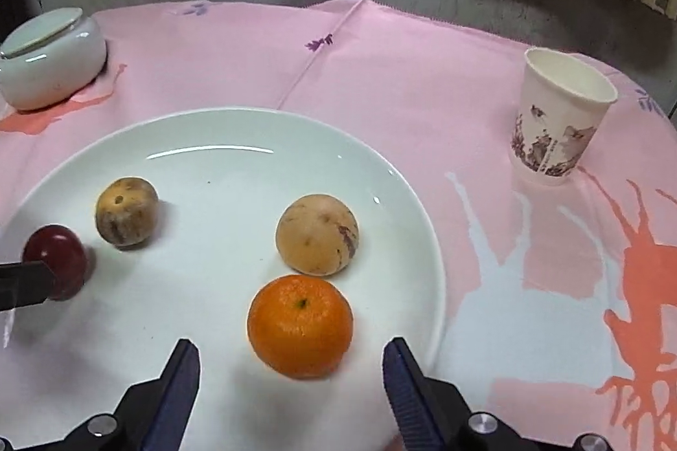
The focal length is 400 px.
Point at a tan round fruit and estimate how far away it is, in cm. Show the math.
Pixel: (318, 234)
Opposite edges: (276, 235), (358, 235)
Size in the image = 358 - 276 = 82 px
True size ≈ 4.0 cm
Distance = focal length × true size / size in the image = 400 × 4.0 / 82 = 19.5 cm
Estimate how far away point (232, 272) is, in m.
0.209
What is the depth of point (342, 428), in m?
0.147
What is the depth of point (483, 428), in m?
0.071
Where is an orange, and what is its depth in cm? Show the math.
Pixel: (300, 319)
Opposite edges: (247, 326), (352, 326)
Size in the image = 352 - 247 = 105 px
True size ≈ 4.3 cm
Distance = focal length × true size / size in the image = 400 × 4.3 / 105 = 16.4 cm
